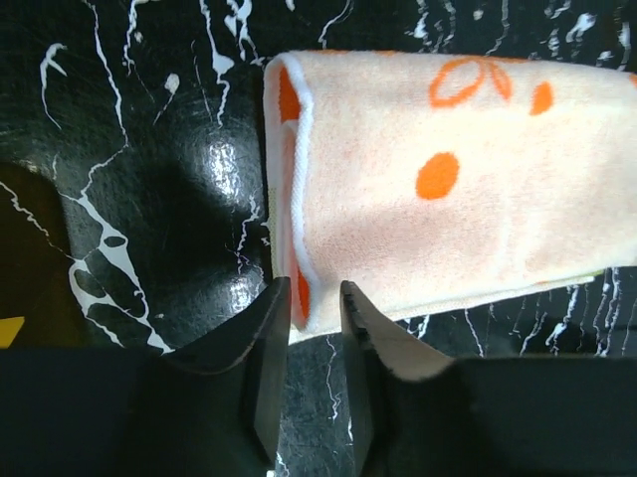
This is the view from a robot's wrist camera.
What's the range from the camera to the towel located at [448, 199]?
A: 18.4 centimeters
B: 9.6 centimeters
A
In this image, which is closer: pixel [571, 73] or pixel [112, 24]?
A: pixel [112, 24]
B: pixel [571, 73]
A
Of the two, pixel [562, 38] and pixel [480, 349], which is closest to the camera?
A: pixel [480, 349]
B: pixel [562, 38]
B
